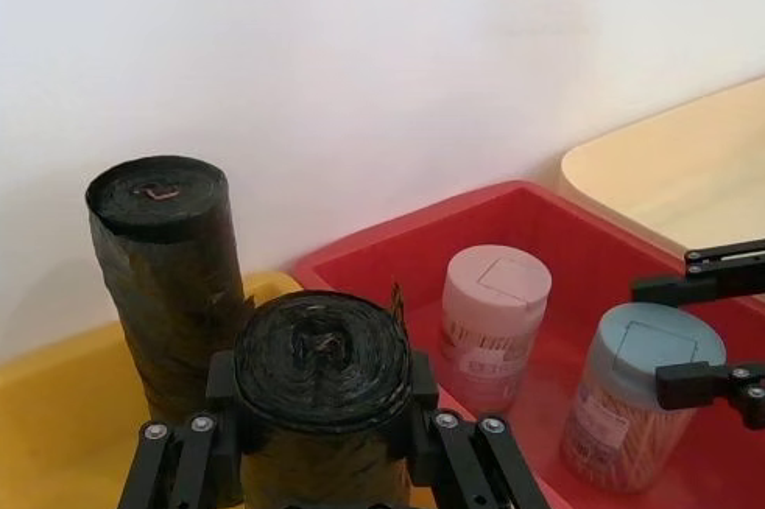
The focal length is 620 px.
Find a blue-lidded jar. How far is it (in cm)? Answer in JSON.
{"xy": [620, 438], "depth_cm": 28.2}
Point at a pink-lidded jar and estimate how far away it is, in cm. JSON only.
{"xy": [496, 293], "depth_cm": 29.5}
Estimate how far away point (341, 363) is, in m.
0.16
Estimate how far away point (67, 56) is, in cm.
21.9
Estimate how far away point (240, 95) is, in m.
0.27
